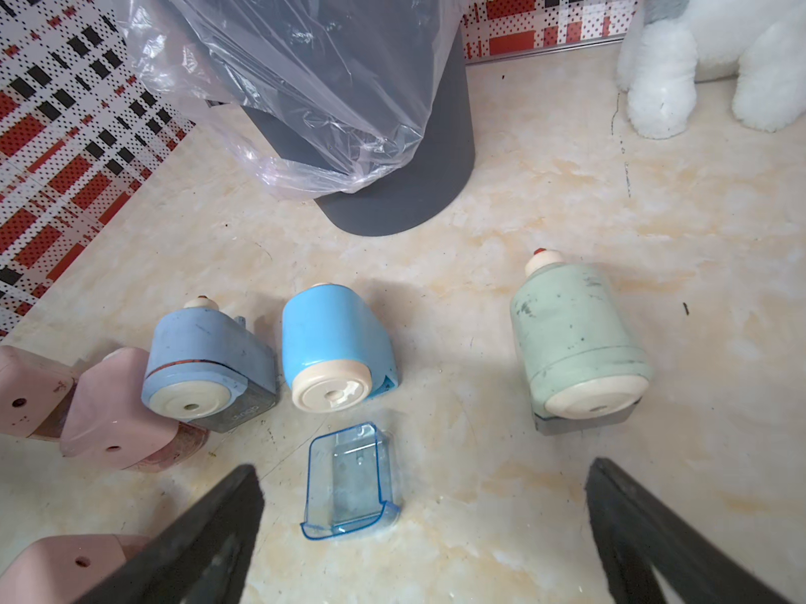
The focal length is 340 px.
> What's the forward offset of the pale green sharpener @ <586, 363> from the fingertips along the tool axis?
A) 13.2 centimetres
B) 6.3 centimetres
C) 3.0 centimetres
B
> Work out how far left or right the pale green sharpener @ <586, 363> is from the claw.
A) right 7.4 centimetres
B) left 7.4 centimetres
A
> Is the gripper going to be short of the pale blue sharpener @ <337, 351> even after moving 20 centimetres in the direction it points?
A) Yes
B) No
B
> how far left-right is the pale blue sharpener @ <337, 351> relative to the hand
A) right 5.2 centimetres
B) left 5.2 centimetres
B
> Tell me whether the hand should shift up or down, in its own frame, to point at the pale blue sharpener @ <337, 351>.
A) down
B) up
A
